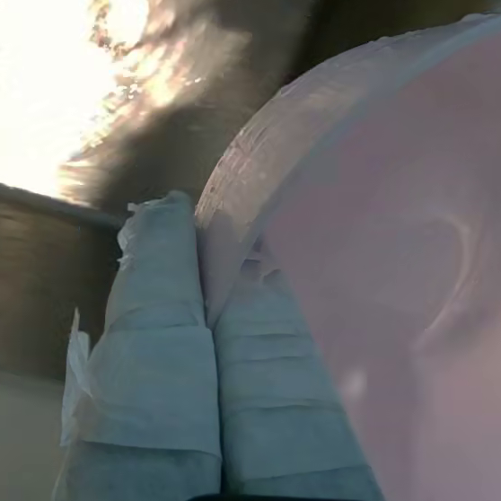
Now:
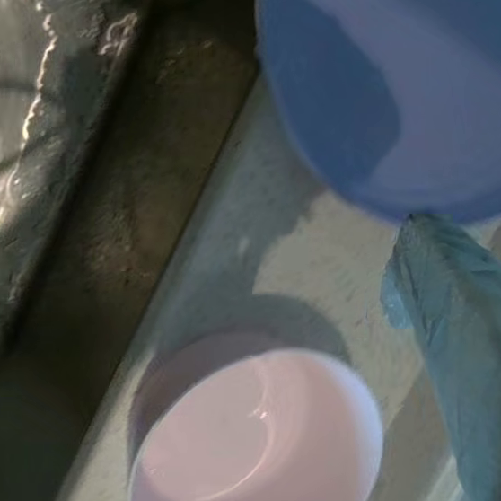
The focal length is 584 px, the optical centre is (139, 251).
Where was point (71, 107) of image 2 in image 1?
out of view
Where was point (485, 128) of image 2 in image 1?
out of view
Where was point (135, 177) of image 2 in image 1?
out of view
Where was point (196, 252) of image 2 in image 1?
out of view
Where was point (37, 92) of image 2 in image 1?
out of view
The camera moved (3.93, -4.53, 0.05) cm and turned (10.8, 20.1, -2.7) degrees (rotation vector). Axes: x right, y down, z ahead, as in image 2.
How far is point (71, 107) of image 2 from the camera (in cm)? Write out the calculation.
In image 1: out of view, so can't triangulate
Depth ≈ 45.9 cm
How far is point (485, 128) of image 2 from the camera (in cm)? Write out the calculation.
In image 1: out of view, so can't triangulate
Depth ≈ 26.8 cm
